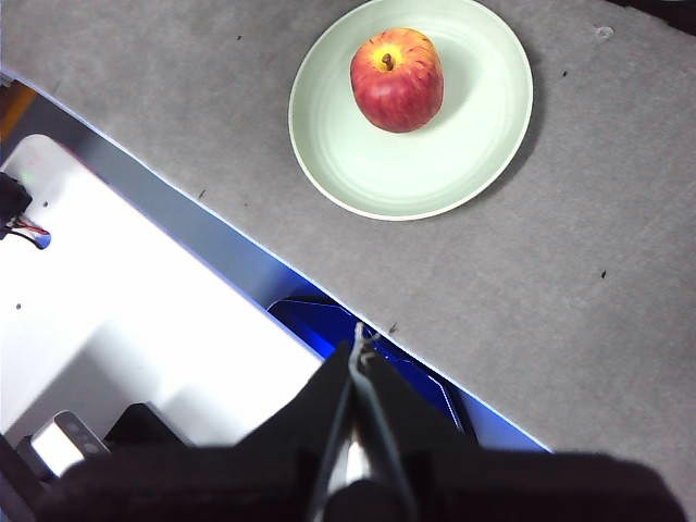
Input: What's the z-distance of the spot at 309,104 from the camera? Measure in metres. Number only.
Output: 0.428
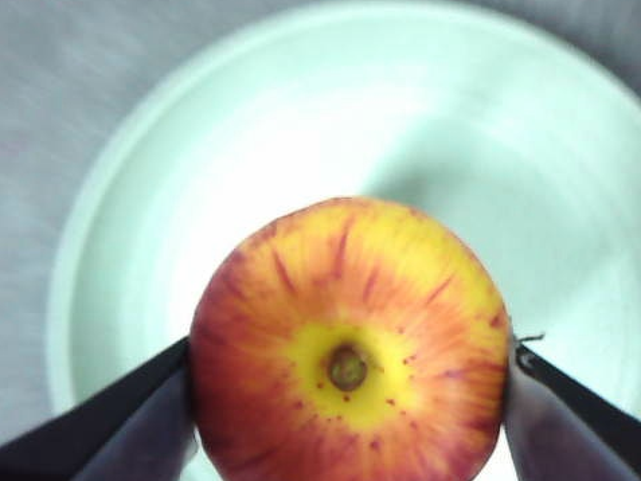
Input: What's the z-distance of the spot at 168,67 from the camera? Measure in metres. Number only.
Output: 0.208
